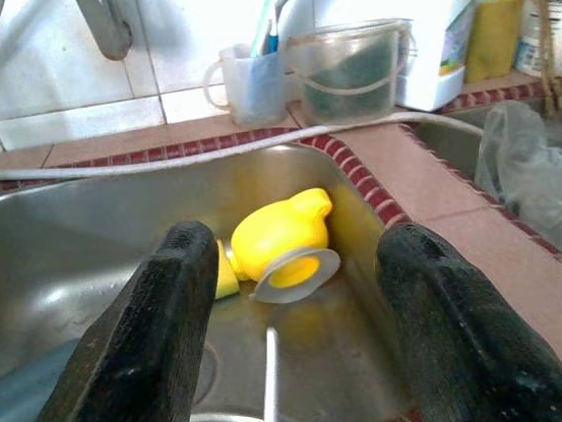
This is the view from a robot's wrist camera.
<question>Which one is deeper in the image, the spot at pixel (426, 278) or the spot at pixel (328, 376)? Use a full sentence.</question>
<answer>Out of the spot at pixel (328, 376) and the spot at pixel (426, 278), the one further from the camera is the spot at pixel (328, 376).</answer>
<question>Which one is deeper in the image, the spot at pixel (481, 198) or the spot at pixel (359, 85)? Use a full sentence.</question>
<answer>Out of the spot at pixel (359, 85) and the spot at pixel (481, 198), the one further from the camera is the spot at pixel (359, 85).</answer>
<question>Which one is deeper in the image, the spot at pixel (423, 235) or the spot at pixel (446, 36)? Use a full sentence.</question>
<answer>Out of the spot at pixel (446, 36) and the spot at pixel (423, 235), the one further from the camera is the spot at pixel (446, 36).</answer>
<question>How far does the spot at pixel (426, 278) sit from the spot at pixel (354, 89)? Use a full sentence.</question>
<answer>The spot at pixel (354, 89) and the spot at pixel (426, 278) sit about 13.7 inches from each other.</answer>
